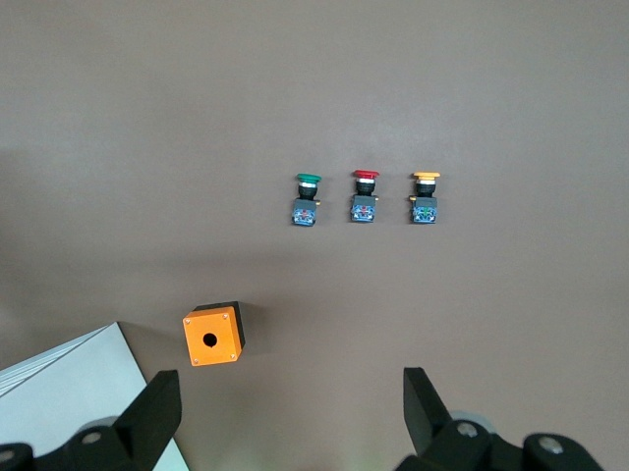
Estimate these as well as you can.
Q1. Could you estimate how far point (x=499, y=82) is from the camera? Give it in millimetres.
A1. 571 millimetres.

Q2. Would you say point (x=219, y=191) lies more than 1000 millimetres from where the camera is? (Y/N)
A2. N.

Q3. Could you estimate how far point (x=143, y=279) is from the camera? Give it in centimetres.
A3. 62.9 centimetres.

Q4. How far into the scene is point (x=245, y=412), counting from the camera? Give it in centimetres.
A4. 65.7 centimetres.

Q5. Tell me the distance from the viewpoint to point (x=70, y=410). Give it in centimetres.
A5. 47.2 centimetres.

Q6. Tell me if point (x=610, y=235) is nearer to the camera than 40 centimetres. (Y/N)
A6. N.

